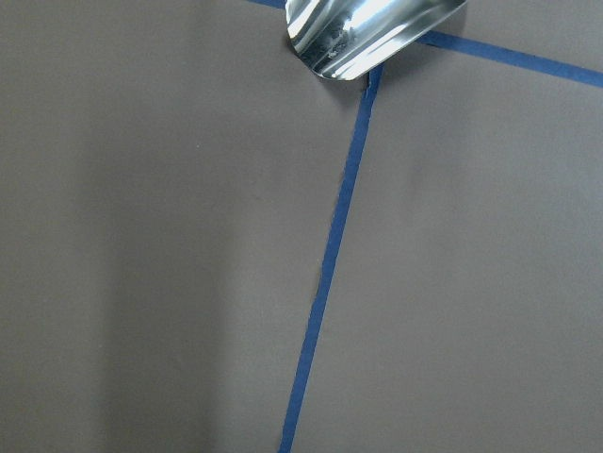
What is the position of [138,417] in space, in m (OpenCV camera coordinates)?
(-0.127, 0.149, 0.337)

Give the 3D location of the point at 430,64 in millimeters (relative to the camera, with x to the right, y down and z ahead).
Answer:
(91, -114, 310)

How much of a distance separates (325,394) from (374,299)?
83mm

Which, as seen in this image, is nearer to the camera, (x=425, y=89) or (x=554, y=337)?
(x=425, y=89)

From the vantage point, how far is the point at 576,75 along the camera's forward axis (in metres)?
0.312

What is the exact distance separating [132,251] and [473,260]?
0.254 m

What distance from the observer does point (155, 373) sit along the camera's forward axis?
1.094 ft

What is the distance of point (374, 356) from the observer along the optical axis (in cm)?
33.5

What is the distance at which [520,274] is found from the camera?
329mm

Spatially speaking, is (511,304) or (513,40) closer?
(513,40)

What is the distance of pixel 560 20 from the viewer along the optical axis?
0.307m

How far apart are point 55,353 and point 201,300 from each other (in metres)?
0.119

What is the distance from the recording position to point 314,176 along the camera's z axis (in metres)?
0.318

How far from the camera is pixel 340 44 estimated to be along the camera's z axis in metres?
0.293

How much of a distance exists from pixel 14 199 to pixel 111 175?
74mm

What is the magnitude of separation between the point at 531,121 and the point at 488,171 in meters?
0.047

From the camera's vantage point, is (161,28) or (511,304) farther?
(511,304)

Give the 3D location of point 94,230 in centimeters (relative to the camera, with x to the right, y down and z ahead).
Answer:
(-15.3, 0.4, 32.0)

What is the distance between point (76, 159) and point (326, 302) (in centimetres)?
21.0

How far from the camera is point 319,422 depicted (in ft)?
1.115

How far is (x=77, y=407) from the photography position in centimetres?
33.6
